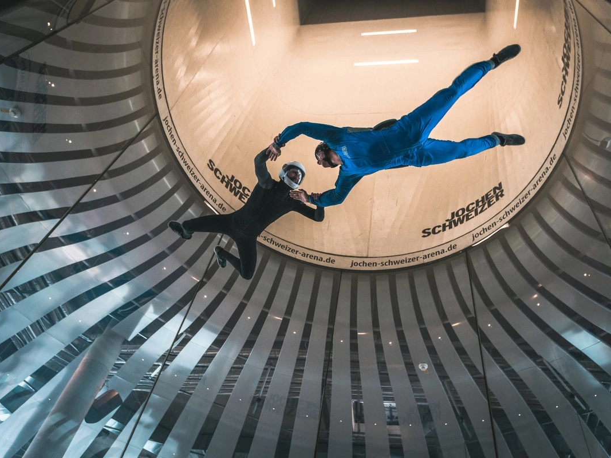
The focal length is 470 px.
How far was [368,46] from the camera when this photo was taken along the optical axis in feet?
17.8

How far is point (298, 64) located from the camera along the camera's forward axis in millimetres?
5483

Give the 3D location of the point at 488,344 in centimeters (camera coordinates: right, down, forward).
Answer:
(161, 102, 410)

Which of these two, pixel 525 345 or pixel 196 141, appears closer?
pixel 525 345

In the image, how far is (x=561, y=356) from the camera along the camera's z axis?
3.64m

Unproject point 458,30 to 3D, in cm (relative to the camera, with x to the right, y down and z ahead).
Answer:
(171, -221, 519)

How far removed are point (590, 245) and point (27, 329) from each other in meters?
4.27

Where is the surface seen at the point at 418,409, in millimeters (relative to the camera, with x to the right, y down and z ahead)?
(937, 1495, 3870)

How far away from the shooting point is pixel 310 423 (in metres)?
3.80

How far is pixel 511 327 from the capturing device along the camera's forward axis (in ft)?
13.4

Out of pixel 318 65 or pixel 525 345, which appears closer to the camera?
pixel 525 345

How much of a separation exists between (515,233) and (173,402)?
3481mm

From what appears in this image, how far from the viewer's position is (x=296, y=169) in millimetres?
3693

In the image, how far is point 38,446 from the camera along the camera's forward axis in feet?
10.2

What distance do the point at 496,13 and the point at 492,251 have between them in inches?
98.9

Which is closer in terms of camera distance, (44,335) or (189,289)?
(44,335)

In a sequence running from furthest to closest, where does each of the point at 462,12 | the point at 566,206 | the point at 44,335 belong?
the point at 462,12
the point at 566,206
the point at 44,335

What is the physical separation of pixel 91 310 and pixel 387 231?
3.13m

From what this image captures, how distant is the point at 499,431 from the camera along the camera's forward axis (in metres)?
3.41

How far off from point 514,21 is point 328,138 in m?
2.52

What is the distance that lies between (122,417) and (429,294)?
306 centimetres

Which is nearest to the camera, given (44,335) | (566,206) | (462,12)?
(44,335)

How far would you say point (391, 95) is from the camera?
17.6ft
